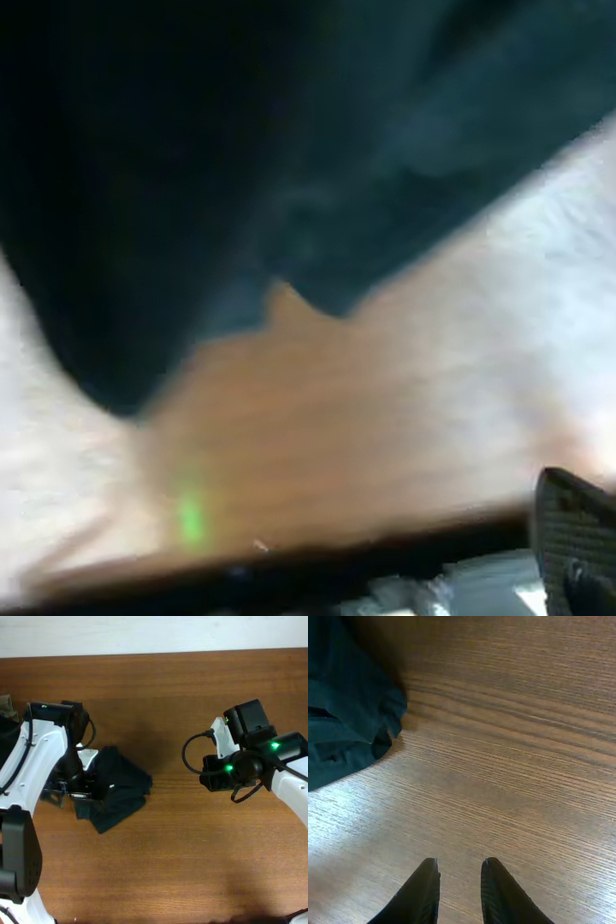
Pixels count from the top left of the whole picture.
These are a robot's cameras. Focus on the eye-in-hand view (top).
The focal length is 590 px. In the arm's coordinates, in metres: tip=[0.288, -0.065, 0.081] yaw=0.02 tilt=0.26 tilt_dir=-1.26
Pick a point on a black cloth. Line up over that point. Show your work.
Black cloth: pixel (215, 130)
Spot straight below the gripper: (228, 204)
Gap right in the image ≈ -0.003 m
Gap up in the image ≈ 0.022 m
Image right, in the arm's axes = (cos(yaw), sin(yaw)) = (cos(0.02), sin(0.02)) = (1.000, 0.020)
Image up, in the arm's axes = (-sin(yaw), cos(yaw)) = (-0.020, 1.000)
Move = gap right * image right + gap up * image up = -0.003 * (1.000, 0.020) + 0.022 * (-0.020, 1.000) = (-0.003, 0.022) m
Target = tip + move = (0.288, -0.065) + (-0.003, 0.022) = (0.285, -0.043) m
Length of the move = sqrt((-0.003)^2 + 0.022^2) = 0.022 m
Lined up before moving (within 0.02 m)? 0.022 >= 0.02, so no
